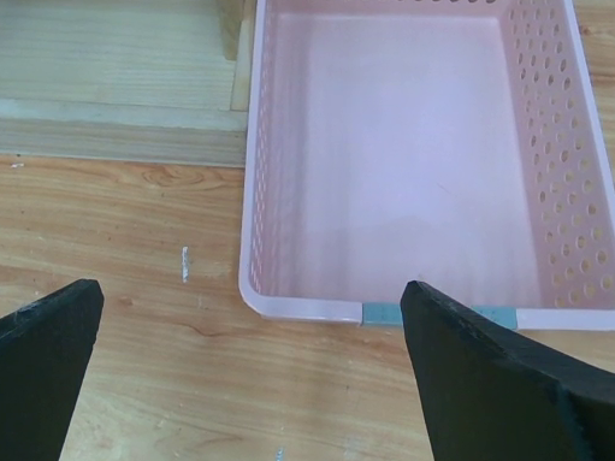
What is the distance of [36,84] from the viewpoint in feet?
1.320

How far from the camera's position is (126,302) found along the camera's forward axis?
347mm

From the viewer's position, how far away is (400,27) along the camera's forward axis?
1.454 ft

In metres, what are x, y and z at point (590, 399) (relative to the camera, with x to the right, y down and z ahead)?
(0.036, 0.022, 0.069)

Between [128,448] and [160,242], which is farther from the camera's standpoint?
[160,242]

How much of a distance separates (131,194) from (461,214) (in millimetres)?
242

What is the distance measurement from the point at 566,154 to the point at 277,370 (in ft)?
0.768

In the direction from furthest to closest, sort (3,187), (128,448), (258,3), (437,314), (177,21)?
1. (177,21)
2. (3,187)
3. (258,3)
4. (128,448)
5. (437,314)

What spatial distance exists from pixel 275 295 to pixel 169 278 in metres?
0.075

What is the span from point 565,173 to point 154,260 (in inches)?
11.02

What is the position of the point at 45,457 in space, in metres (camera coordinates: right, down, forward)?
(-0.059, 0.051, 0.111)

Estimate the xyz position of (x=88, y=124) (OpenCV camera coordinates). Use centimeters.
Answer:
(-15.0, -7.2, 34.2)

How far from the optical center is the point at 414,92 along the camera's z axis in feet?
1.378

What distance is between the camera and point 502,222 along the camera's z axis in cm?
38.2

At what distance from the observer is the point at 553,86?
0.363m

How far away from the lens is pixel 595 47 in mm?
449

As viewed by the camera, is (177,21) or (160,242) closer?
(160,242)

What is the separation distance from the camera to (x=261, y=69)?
332mm

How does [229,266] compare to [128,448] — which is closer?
[128,448]

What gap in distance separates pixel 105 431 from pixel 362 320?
18.2 cm

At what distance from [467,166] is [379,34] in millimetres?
138

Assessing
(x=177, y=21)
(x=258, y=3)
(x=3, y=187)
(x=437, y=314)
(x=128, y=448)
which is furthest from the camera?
(x=177, y=21)

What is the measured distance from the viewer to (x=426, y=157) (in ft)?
1.310
